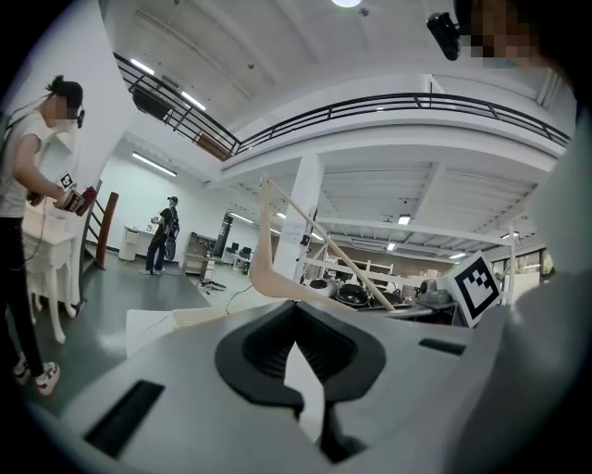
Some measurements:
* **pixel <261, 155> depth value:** 217.1 cm
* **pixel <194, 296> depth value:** 213.9 cm
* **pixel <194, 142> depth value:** 251.2 cm
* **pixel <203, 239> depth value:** 397.4 cm
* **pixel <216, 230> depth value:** 443.0 cm
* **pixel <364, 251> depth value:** 556.0 cm
